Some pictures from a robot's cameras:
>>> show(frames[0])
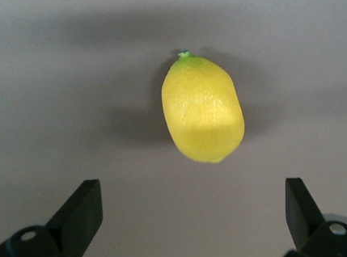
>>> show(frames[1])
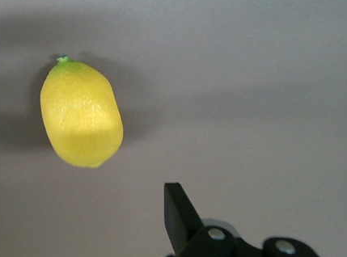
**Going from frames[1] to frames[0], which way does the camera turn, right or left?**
Left

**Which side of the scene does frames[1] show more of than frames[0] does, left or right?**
Right

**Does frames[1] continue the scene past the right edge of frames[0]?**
Yes

